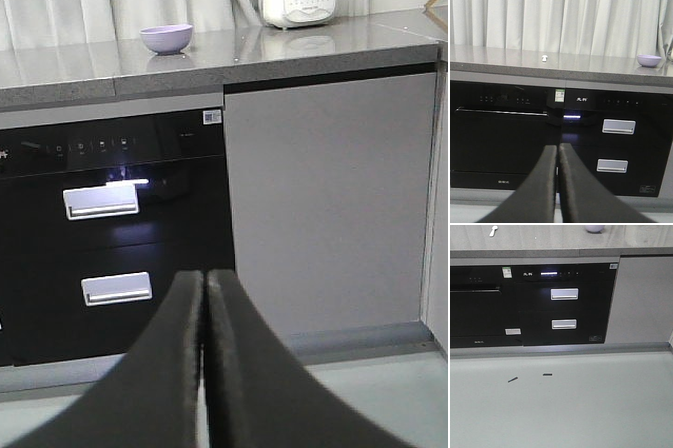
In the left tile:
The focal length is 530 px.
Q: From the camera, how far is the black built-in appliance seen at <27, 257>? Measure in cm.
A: Close to 124.8cm.
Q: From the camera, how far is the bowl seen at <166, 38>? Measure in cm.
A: Close to 125.2cm.
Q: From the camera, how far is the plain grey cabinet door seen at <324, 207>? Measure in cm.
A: Close to 123.4cm.
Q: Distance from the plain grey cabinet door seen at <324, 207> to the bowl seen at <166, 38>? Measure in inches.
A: Just about 21.5in.
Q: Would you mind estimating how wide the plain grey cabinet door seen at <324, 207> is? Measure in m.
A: 0.452m, roughly.
